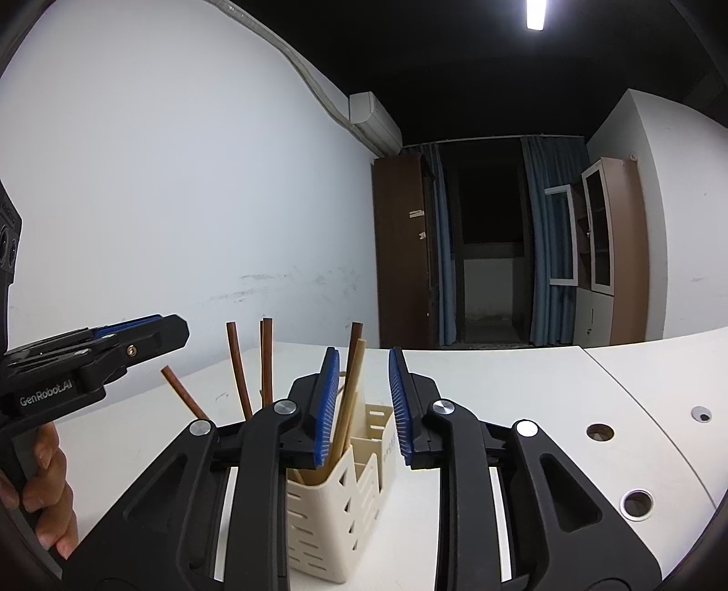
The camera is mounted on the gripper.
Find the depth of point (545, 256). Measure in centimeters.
About 259.7 centimeters from the camera.

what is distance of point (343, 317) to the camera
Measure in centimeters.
Point (343, 317) sits about 188.7 centimeters away.

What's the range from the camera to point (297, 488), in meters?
Approximately 0.138 meters.

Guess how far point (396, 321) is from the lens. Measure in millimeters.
Estimated at 2508 millimeters.

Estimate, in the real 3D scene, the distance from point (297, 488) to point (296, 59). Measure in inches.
Just about 77.6 inches.

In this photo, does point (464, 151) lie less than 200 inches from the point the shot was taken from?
Yes

